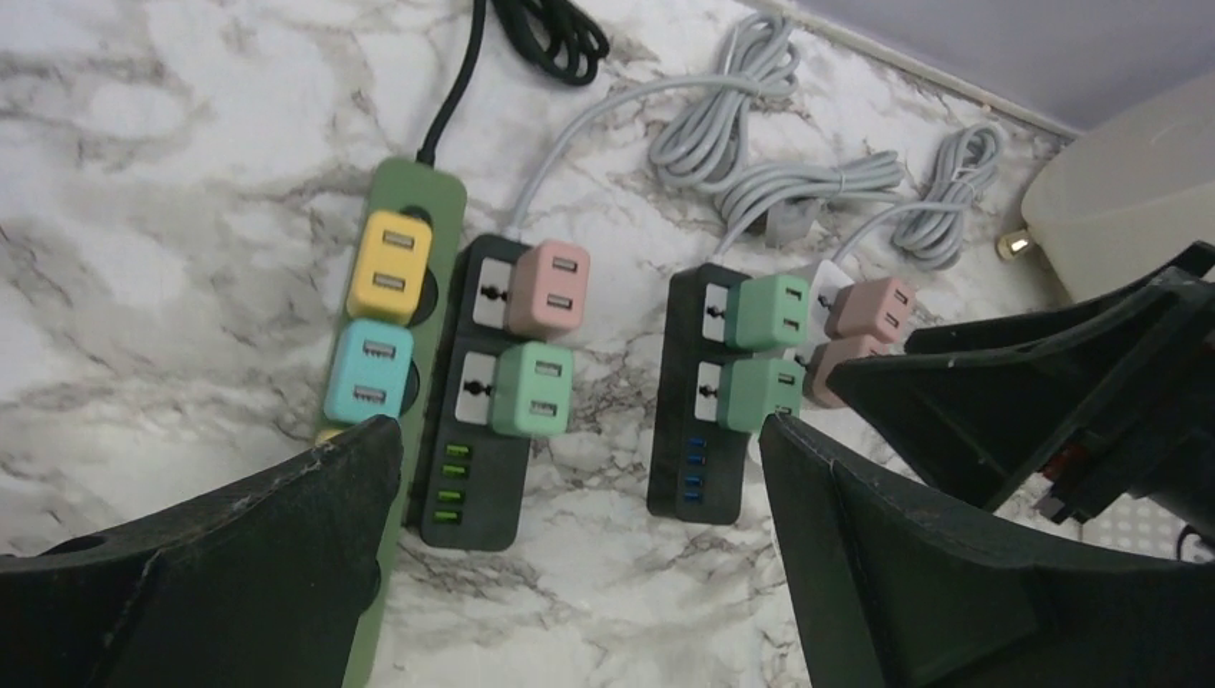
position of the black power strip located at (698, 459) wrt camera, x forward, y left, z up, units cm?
36.8, -5.0, -6.4

